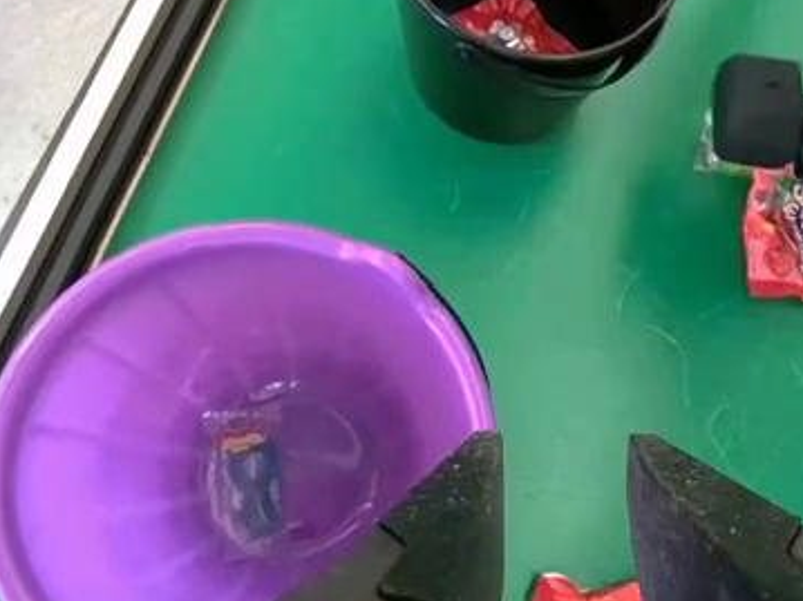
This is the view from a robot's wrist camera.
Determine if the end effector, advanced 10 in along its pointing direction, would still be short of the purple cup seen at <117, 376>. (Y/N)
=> N
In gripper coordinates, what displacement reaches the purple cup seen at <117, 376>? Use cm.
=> Shift 16.1 cm left, 5.5 cm down and 16.1 cm forward.
